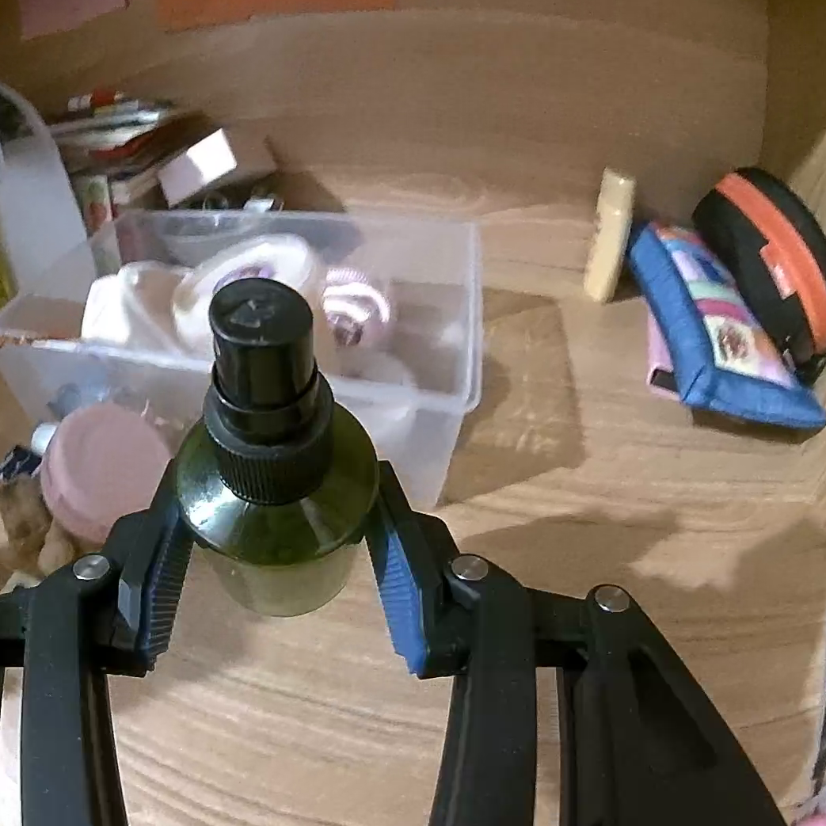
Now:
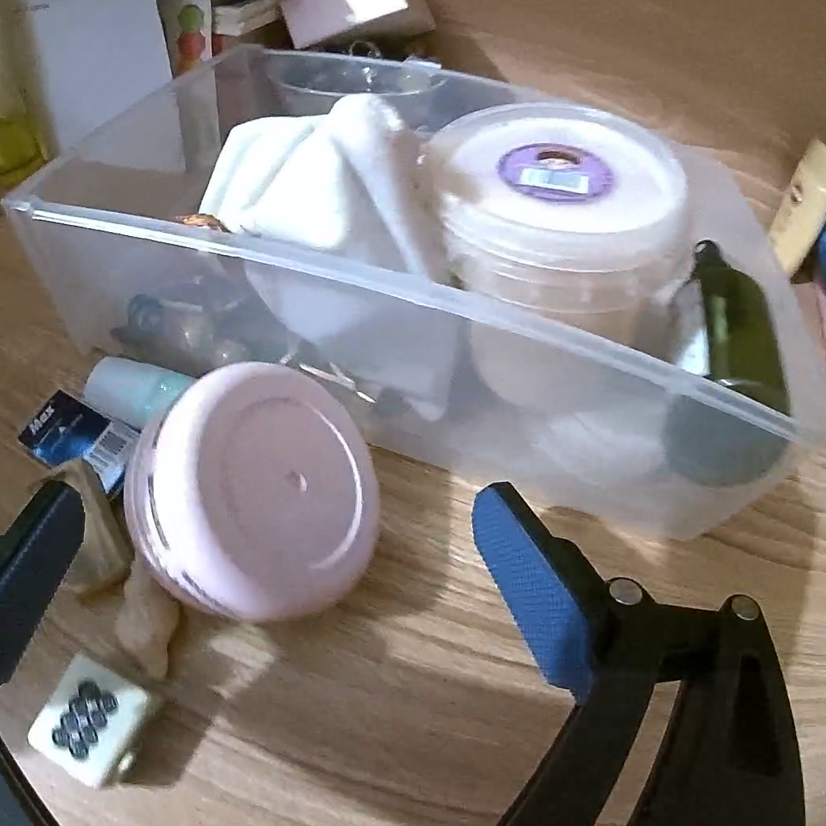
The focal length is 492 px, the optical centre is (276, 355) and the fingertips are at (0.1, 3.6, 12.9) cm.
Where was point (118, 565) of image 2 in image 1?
[43, 526]
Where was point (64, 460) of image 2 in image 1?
[16, 477]
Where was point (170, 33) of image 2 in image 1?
[83, 204]
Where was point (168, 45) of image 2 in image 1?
[82, 213]
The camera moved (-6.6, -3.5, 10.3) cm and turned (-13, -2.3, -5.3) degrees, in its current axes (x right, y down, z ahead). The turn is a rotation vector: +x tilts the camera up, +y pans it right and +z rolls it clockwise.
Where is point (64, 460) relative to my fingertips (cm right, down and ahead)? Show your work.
Match in image 1: (16, 477)
Lens distortion: too large to triangulate
Depth by eye ≈ 15.4 cm
Right of the camera ≈ -7.2 cm
Down from the camera ≈ 3.6 cm
Offset = (right, down, depth) - fingertips = (-7.2, 3.6, 15.4) - (0.1, 3.6, 12.9) = (-7.3, 0.0, 2.5) cm
Between the fingers? no
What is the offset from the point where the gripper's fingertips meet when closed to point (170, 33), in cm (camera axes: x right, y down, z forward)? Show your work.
Match in image 1: (83, 204)
Lens distortion: too large to triangulate
Depth by eye ≈ 23.1 cm
Right of the camera ≈ -6.0 cm
Down from the camera ≈ -18.2 cm
Offset = (right, down, depth) - fingertips = (-6.0, -18.2, 23.1) - (0.1, 3.6, 12.9) = (-6.1, -21.8, 10.2) cm
Between the fingers? no
